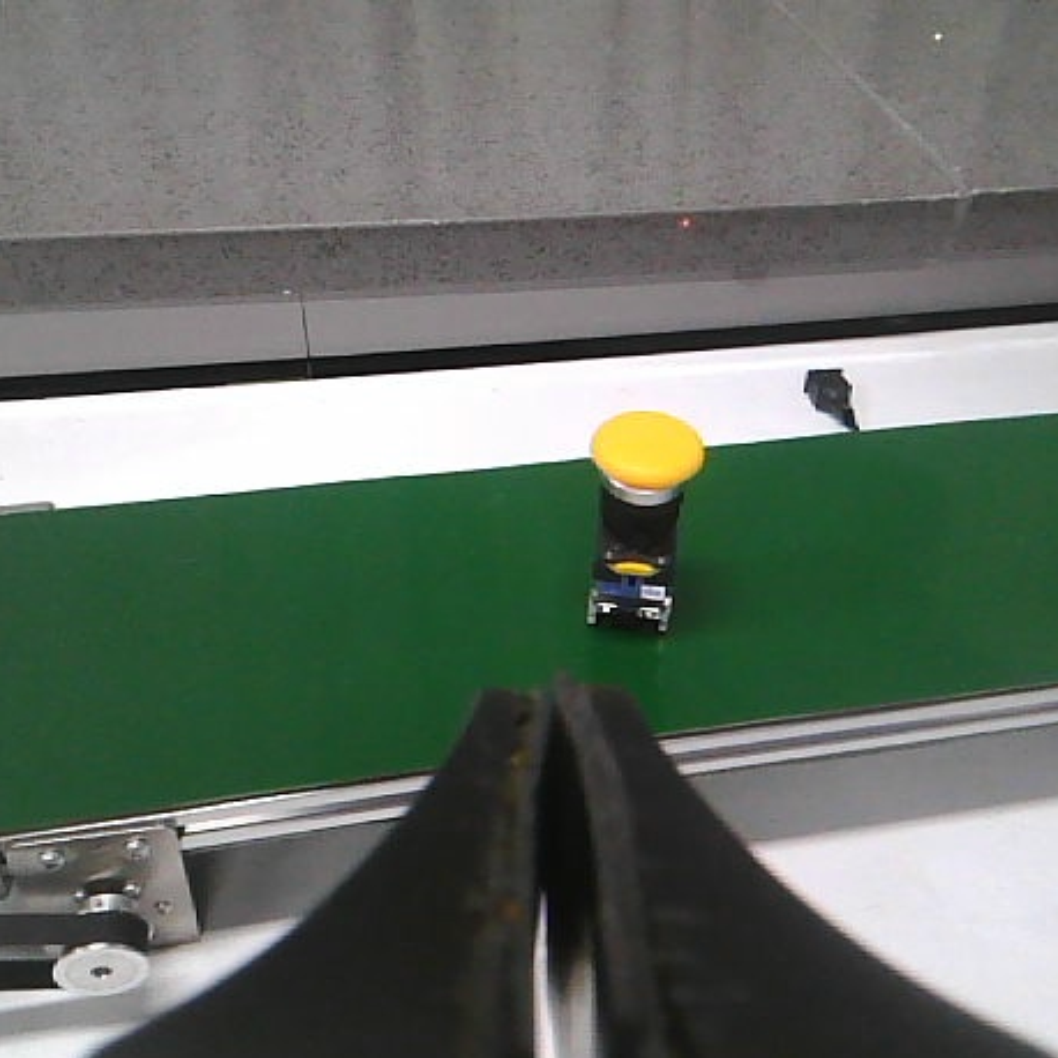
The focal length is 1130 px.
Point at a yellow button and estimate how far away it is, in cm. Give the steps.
Position in the image: (643, 449)
Opposite edges: (592, 450), (703, 450)
Size in pixels = 703 - 592 = 111 px
True size: about 3.6 cm
Distance = focal length * true size / size in pixels = 1130 * 3.6 / 111 = 36.6 cm
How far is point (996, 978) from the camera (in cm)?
39.1
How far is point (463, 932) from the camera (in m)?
0.07
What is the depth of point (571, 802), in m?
0.10
